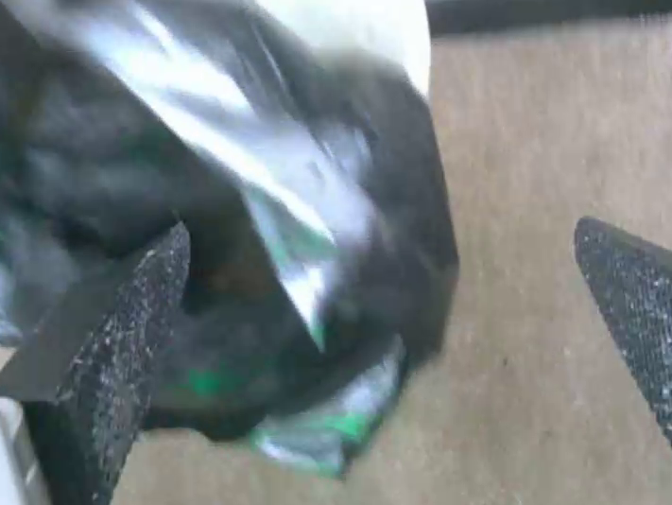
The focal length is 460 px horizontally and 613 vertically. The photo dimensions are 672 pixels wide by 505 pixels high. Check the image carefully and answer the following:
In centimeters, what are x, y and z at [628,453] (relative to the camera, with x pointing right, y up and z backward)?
(24.1, -12.4, -37.7)

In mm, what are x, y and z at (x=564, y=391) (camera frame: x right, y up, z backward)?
(201, -92, -403)

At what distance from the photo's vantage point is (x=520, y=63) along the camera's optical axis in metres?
0.537

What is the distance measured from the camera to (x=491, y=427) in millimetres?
410

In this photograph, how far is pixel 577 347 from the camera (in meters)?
0.410

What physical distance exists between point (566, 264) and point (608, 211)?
0.059m

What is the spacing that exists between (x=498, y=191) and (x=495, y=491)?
219 millimetres

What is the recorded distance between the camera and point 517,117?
50.7cm

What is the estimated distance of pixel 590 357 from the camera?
1.328 ft

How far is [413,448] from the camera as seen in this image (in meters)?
0.424

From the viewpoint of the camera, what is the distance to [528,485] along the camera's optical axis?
39.0 cm

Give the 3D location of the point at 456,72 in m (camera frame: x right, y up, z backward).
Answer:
(0.149, 0.166, -0.555)

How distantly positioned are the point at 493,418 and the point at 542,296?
0.098m

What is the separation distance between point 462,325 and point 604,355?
0.402ft

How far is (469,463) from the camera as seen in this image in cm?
40.7

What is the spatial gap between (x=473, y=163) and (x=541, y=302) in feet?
0.442

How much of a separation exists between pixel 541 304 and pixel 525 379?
5.6 cm

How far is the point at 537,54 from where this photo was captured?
53.8 centimetres
